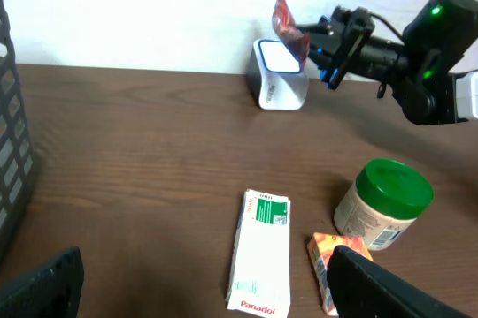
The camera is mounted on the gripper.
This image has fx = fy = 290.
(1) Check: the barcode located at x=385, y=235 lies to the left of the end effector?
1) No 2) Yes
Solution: 1) No
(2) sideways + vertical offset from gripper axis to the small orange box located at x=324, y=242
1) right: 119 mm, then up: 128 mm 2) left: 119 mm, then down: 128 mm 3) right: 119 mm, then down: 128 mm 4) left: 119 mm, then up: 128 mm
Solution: 3) right: 119 mm, then down: 128 mm
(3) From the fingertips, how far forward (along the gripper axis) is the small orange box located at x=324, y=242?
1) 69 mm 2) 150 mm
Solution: 2) 150 mm
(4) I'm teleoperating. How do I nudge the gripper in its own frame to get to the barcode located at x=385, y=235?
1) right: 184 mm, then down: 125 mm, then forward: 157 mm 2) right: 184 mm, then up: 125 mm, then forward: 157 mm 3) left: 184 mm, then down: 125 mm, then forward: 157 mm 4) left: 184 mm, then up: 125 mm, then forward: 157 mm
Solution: 1) right: 184 mm, then down: 125 mm, then forward: 157 mm
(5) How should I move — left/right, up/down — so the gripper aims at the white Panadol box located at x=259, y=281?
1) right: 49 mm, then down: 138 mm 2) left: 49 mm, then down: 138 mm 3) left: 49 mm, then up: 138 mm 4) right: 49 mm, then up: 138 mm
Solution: 1) right: 49 mm, then down: 138 mm
